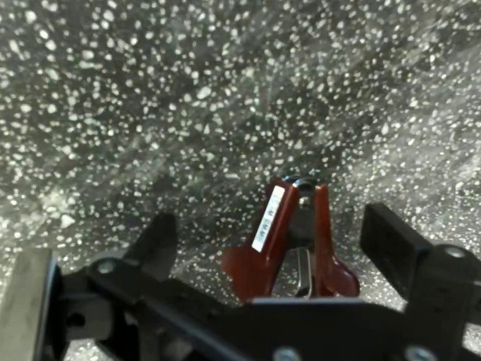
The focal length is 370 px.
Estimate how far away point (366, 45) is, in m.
0.135
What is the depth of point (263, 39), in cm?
12.4
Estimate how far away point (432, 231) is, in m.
0.204
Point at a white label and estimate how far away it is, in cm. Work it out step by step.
Location: (278, 192)
Endpoints: (256, 249), (280, 186)
Span in the image = √((280 - 256)² + (249 - 186)²) = 67 px
Actual span ≈ 2.7 cm
Distance from the camera = focal length · actual span / span in the image = 370 · 2.7 / 67 = 14.9 cm
